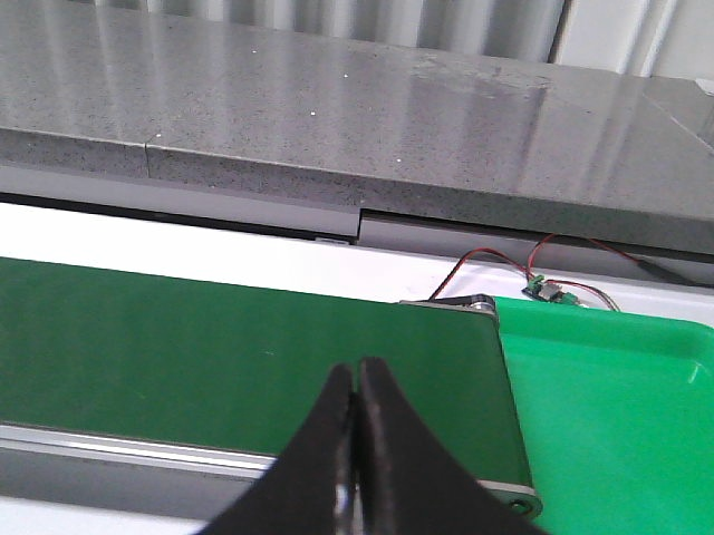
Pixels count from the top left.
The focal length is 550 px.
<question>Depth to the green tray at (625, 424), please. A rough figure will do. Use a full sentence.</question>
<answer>Judging by eye, the green tray at (625, 424) is 439 mm from the camera.</answer>
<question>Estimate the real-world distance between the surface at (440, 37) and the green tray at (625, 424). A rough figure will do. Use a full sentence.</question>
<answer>The surface at (440, 37) and the green tray at (625, 424) are 831 mm apart.</answer>
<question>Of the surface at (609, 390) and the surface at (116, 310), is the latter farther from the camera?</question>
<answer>no</answer>
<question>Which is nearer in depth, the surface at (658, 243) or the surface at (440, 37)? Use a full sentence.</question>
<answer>Of the surface at (658, 243) and the surface at (440, 37), the one in front from the camera's view is the surface at (658, 243).</answer>
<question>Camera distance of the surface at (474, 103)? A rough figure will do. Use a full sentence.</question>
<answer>Measured from the camera, the surface at (474, 103) is 811 mm away.</answer>
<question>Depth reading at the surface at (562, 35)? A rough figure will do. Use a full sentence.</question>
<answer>From where the picture was taken, the surface at (562, 35) is about 1044 mm away.</answer>
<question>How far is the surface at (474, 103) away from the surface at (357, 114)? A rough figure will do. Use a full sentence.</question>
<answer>A string stretched from the surface at (474, 103) to the surface at (357, 114) would measure 200 mm.</answer>
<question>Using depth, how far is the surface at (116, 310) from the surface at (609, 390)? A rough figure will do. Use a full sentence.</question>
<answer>The straight-line distance between the surface at (116, 310) and the surface at (609, 390) is 401 mm.</answer>
